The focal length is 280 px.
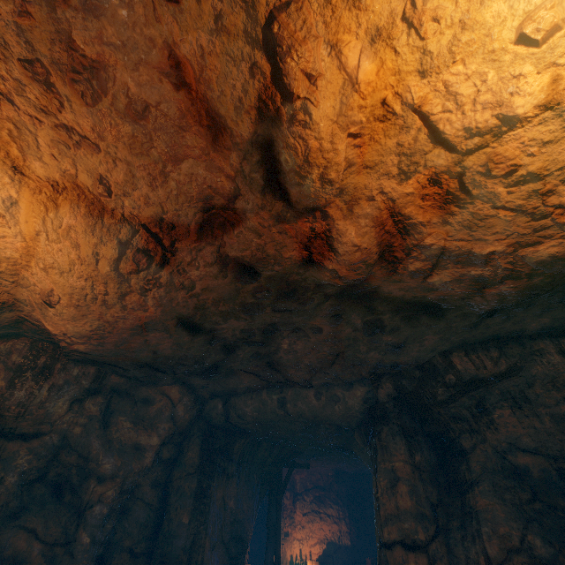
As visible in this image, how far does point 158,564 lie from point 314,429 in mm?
5483

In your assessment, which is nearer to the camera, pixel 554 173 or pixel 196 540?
pixel 554 173

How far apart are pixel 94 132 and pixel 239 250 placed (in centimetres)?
228

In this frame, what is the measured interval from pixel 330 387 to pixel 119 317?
6.11 m

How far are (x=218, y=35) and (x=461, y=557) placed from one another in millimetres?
9384

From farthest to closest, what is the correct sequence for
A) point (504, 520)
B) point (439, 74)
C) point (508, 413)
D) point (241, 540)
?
point (241, 540) → point (508, 413) → point (504, 520) → point (439, 74)

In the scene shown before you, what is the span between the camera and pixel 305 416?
8.88m

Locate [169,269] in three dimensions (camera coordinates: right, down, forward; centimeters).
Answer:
(-195, -22, 489)

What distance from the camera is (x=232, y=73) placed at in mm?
2941

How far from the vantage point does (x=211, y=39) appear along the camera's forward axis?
9.20 ft

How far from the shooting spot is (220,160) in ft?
11.8

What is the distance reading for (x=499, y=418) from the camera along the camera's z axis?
659 cm

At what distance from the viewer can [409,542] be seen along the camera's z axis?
19.3 feet

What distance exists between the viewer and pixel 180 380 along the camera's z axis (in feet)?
27.1

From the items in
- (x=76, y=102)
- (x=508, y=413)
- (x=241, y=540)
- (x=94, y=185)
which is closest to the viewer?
(x=76, y=102)

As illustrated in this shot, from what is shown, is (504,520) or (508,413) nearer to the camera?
(504,520)

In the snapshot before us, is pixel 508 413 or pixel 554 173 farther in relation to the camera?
pixel 508 413

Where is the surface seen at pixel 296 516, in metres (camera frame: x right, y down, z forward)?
(0.71, 12.20, 14.70)

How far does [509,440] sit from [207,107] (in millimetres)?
8926

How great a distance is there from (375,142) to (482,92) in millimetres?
1009

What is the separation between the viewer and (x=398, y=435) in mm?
7113

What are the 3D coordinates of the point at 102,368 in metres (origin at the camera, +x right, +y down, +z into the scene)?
(-4.65, 2.23, 7.31)

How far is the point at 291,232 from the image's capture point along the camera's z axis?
400 cm
